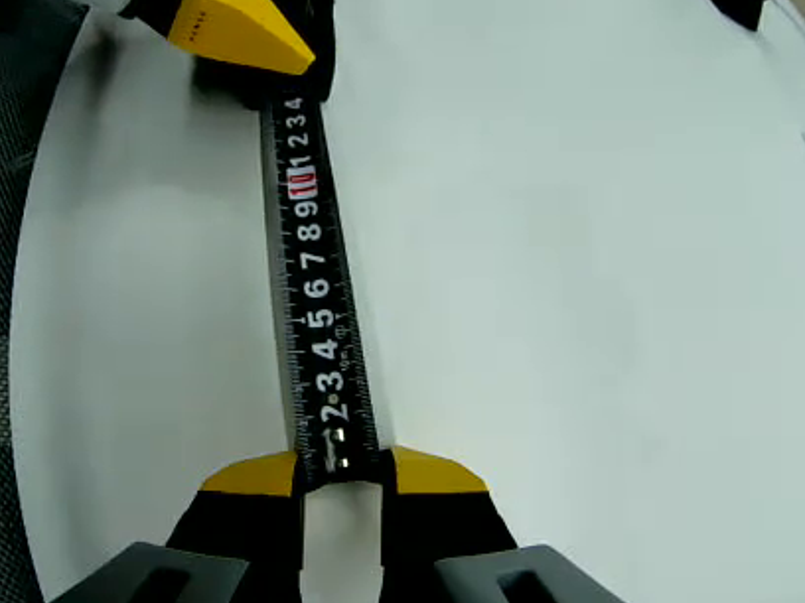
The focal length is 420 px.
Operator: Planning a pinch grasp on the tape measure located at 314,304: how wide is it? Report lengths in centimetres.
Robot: That'd be about 2.3 cm.
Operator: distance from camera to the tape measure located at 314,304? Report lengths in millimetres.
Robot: Approximately 124 mm.
